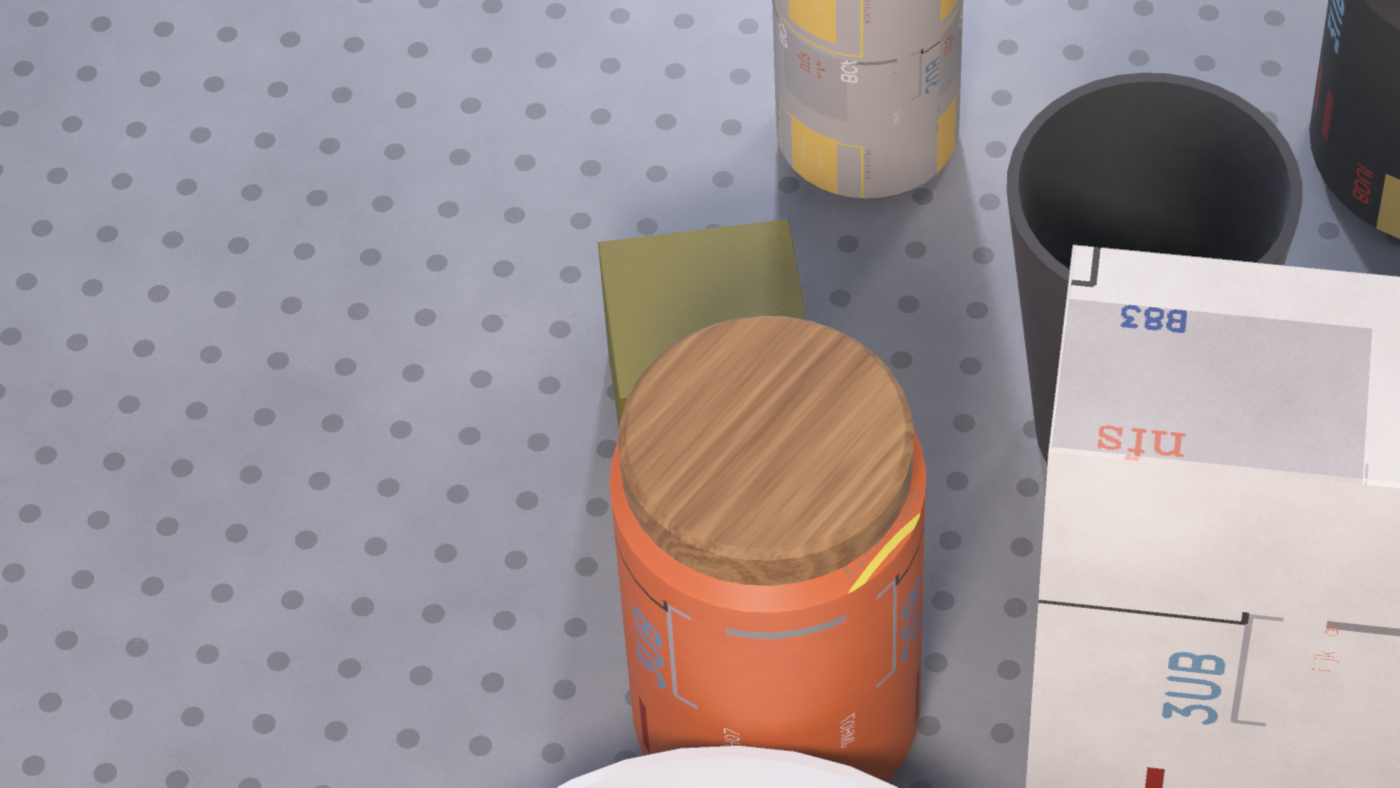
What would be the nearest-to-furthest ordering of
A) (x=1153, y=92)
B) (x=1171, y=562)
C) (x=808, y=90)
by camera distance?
(x=1171, y=562) < (x=1153, y=92) < (x=808, y=90)

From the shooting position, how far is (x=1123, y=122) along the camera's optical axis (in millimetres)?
1010

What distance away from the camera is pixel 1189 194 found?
3.369 feet

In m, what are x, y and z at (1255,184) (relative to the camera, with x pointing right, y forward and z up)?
(0.144, 1.004, 0.054)

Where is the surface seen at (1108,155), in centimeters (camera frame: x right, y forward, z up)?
(10.7, 101.9, 6.3)

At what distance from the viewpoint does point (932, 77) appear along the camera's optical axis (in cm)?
107.8

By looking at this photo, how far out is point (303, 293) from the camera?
1106 mm

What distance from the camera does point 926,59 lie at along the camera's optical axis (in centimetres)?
106.9

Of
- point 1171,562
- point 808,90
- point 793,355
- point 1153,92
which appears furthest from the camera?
point 808,90

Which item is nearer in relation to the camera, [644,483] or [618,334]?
[644,483]

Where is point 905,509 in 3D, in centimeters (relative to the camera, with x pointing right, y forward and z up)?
(4.9, 92.0, -2.7)

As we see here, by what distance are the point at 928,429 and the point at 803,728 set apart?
14.2 cm

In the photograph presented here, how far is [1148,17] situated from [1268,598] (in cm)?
32.9

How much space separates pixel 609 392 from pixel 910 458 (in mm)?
188

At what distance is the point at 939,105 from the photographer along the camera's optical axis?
109.1 cm

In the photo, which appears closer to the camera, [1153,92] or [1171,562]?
[1171,562]

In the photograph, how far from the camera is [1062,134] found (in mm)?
1004

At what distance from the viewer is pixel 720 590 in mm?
910

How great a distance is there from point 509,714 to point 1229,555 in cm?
24.4

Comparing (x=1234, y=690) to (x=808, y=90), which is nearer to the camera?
(x=1234, y=690)

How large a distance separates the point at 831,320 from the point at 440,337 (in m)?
0.110

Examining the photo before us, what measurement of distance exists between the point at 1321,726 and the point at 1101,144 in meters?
0.184

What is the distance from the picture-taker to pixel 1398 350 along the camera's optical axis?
0.840 m
